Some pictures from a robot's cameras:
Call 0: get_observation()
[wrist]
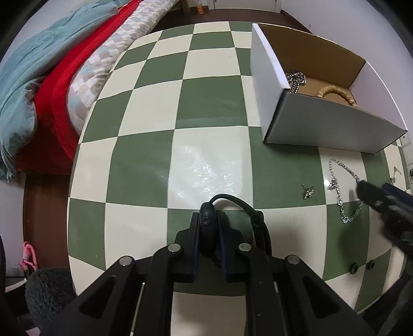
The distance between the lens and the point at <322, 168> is 12.9 cm.
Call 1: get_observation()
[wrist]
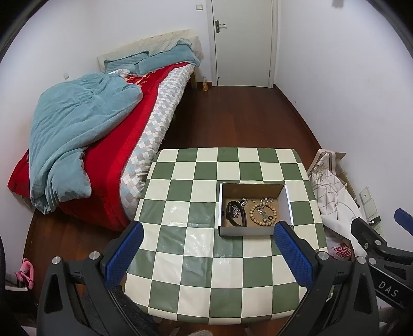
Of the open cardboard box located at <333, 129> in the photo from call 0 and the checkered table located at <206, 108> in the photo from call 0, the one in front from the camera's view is the open cardboard box.
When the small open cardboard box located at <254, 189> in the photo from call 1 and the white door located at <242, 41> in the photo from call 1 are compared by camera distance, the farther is the white door.
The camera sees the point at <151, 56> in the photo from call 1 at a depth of 154.2 cm.
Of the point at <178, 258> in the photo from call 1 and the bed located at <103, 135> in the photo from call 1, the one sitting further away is the bed located at <103, 135> in the photo from call 1.
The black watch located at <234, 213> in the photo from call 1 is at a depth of 42.8 cm.
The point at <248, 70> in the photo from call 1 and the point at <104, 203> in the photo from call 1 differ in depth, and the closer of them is the point at <104, 203> in the photo from call 1.
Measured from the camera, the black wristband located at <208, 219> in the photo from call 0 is 10.3 cm away.
